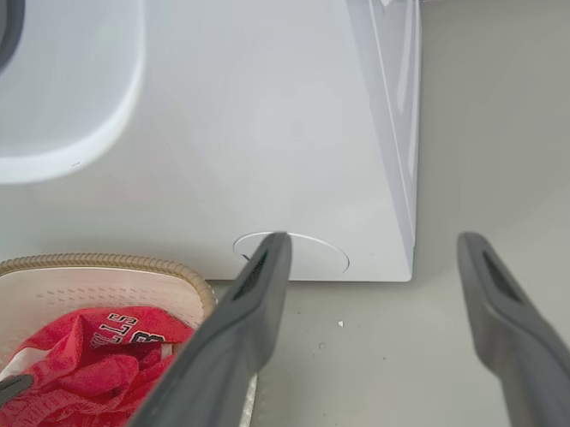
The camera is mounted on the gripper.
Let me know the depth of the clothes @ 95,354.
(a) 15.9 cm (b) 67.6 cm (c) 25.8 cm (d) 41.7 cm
d
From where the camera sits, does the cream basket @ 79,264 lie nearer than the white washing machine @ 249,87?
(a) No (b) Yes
a
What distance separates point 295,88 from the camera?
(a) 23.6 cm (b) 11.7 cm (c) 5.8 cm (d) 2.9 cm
a
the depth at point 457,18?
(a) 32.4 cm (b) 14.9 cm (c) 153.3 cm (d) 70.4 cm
d
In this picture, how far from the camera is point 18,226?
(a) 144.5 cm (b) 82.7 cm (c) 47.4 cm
c
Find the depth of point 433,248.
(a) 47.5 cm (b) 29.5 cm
a
